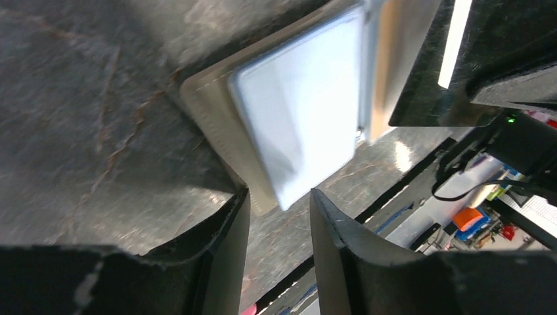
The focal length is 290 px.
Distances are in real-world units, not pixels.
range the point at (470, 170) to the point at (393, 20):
405 mm
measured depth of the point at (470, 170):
439 mm
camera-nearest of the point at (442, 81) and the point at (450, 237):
the point at (442, 81)
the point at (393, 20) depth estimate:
125 mm
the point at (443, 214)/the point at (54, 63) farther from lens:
the point at (443, 214)
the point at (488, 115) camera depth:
146 mm
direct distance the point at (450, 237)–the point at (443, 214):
215 mm
